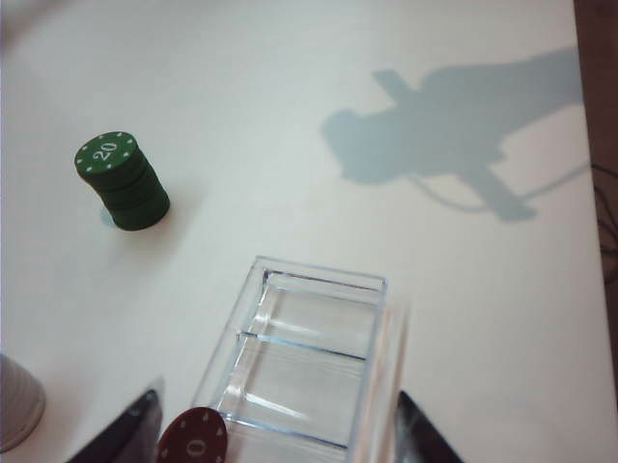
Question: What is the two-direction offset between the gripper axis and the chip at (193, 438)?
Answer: Go 4.4 cm to the left and 8.8 cm down.

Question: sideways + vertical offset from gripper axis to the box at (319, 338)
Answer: To center the box at (319, 338) on the tool axis, the gripper moves 0.9 cm to the right and 8.7 cm down.

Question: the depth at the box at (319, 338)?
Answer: About 23.9 cm.

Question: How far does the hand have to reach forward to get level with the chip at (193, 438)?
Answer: Approx. 5.6 cm.

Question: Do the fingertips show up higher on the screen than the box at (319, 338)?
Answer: No.

